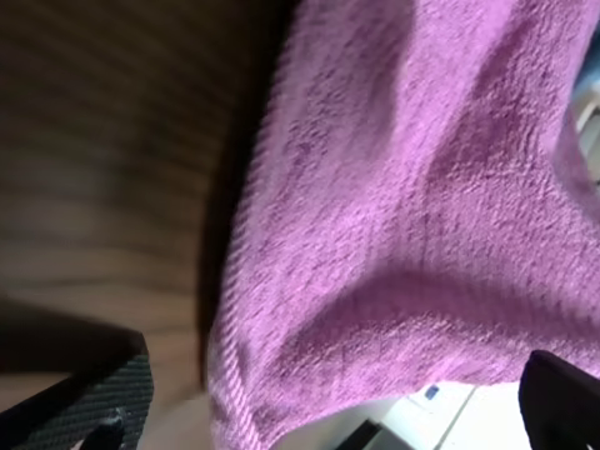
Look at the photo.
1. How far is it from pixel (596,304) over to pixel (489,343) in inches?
About 2.3 inches
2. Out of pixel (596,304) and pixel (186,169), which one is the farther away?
Pixel (596,304)
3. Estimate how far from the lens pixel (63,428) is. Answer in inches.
About 2.7 inches
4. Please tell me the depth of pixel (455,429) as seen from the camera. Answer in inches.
About 107.0 inches
